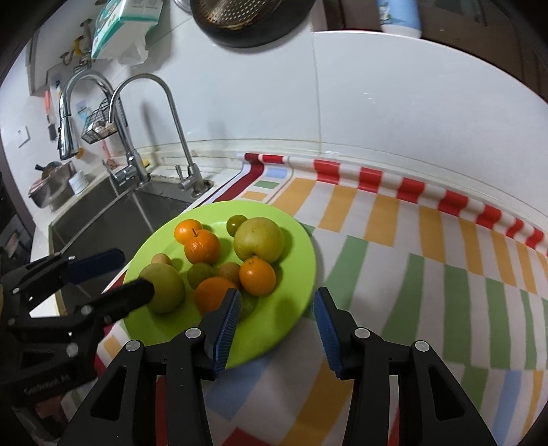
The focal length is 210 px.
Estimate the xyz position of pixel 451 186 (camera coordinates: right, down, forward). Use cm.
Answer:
(25.6, -7.3, 22.6)

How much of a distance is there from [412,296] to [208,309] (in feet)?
0.611

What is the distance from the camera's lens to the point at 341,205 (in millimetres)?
284

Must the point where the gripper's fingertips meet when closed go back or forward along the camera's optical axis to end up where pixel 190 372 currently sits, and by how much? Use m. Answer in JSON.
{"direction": "back", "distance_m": 0.075}

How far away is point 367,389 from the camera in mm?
46

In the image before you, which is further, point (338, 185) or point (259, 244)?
point (338, 185)

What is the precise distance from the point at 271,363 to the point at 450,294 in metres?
0.190

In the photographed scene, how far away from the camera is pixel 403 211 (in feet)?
0.855

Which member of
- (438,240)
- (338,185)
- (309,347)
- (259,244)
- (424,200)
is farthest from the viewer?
(338,185)

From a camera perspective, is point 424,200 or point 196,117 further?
point 196,117

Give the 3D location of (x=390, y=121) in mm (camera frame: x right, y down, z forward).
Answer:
(159, -161, 234)

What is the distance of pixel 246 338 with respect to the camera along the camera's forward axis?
0.498 ft

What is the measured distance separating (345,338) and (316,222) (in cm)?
20.0

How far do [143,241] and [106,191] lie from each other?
1.597ft

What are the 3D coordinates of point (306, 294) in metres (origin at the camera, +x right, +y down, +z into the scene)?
(0.025, 0.048, 0.171)

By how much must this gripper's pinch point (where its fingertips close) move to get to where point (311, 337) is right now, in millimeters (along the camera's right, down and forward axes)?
(28, 47, 31)

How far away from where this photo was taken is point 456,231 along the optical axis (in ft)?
0.712

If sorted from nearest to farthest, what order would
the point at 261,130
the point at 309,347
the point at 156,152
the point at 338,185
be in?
the point at 309,347
the point at 338,185
the point at 261,130
the point at 156,152

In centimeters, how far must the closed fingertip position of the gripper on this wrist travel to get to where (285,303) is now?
4.7

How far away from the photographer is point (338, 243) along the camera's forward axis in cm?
23.3

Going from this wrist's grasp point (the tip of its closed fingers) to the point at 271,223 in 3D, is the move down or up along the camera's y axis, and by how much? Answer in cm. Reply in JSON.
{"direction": "up", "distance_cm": 4.8}

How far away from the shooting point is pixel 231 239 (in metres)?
0.249

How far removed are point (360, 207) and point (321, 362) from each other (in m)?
0.210

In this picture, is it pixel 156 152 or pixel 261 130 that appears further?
pixel 156 152

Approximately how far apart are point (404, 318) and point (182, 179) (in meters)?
0.393

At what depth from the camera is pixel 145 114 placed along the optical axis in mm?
458

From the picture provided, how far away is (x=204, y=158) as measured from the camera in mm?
447
